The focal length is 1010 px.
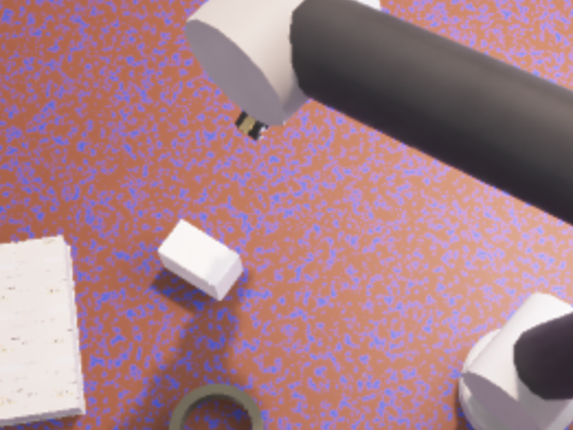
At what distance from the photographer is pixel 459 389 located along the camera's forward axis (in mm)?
1074

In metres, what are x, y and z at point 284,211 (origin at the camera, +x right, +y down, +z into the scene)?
(-0.001, -0.002, 1.186)

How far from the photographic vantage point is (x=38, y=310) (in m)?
1.12

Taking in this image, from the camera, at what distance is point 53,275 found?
1.14 metres

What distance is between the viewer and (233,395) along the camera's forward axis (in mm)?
1076

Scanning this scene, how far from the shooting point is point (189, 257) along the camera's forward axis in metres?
1.11

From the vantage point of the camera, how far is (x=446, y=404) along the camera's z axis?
1.08 meters

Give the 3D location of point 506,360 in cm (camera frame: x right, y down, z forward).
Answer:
(21.1, 14.0, 94.9)

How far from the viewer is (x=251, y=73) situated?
745 millimetres

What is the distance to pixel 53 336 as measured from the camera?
1107 mm
